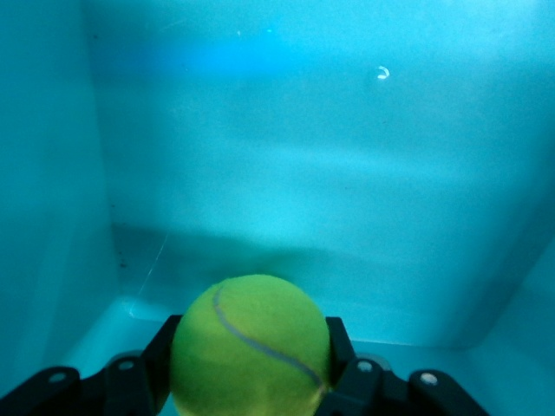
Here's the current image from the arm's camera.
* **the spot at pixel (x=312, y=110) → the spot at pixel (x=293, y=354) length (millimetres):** 95
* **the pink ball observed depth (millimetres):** No pink ball in view
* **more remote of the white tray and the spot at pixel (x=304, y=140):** Not in frame
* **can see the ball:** Yes
